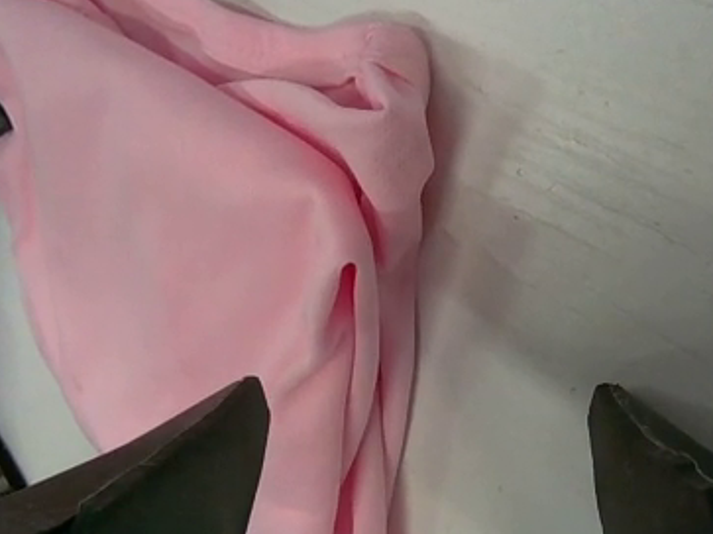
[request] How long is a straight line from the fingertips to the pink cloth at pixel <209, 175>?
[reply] around 89 mm
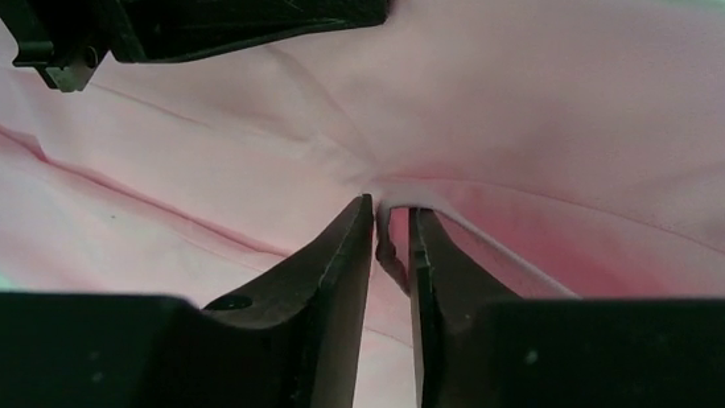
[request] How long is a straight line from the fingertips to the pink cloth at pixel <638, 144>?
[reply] around 81 mm
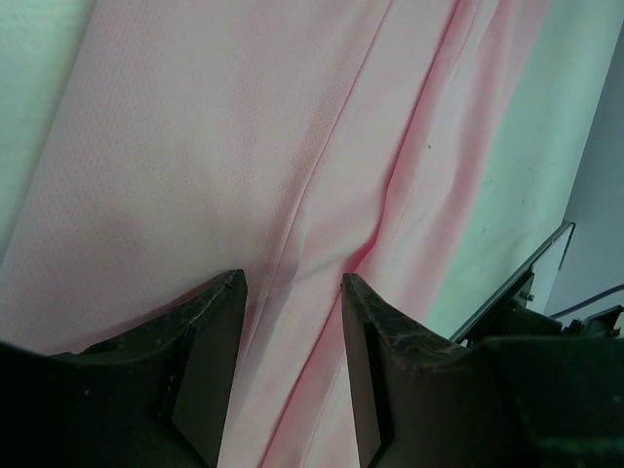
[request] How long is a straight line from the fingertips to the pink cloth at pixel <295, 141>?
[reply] around 54 mm
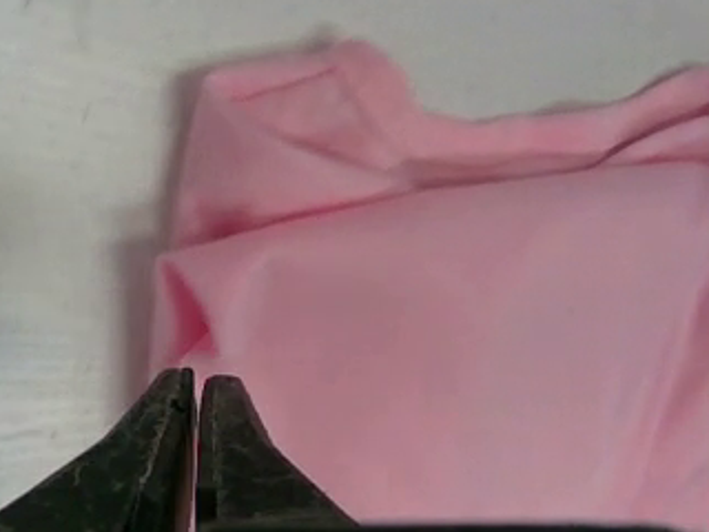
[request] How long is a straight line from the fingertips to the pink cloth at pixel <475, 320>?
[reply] around 127 mm
